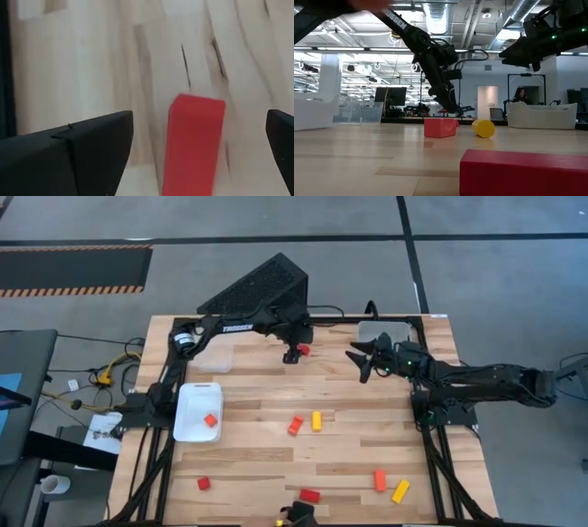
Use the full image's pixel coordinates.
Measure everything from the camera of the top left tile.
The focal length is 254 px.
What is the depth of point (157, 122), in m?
0.159
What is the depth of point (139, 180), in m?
0.157
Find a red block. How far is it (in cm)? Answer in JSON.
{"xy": [193, 150], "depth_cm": 13.7}
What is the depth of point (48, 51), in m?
0.178
